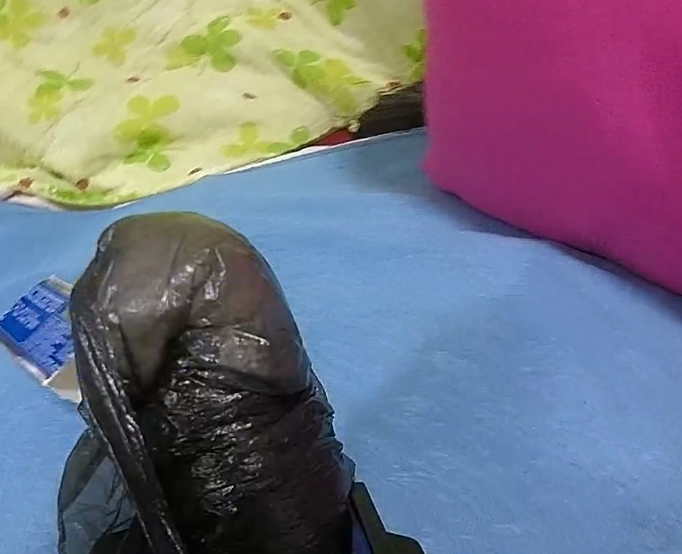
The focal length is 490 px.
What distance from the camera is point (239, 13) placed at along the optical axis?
0.694 m

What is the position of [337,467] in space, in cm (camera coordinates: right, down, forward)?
(0.0, 4.1, 10.0)

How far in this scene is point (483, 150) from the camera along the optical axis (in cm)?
31.6

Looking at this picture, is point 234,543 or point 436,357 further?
point 436,357

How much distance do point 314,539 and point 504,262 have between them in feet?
0.728

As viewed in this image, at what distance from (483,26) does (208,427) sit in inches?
11.00

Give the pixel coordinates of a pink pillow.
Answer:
(643, 38)

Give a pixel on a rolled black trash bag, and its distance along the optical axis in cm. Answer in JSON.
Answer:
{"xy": [219, 431], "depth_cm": 8.7}

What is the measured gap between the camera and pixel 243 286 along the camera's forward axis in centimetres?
9.7

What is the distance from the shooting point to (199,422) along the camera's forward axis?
0.281ft

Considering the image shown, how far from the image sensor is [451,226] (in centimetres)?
33.8

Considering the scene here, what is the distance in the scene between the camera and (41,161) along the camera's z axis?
626 mm

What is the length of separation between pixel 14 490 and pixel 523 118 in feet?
1.124

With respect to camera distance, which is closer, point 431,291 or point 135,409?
point 135,409

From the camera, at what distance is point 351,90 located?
2.225ft

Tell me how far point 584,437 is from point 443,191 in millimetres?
263

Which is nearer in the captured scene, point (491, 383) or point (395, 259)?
point (491, 383)

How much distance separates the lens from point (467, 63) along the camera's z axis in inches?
11.46

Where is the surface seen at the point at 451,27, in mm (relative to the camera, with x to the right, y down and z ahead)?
(78, -167, 293)
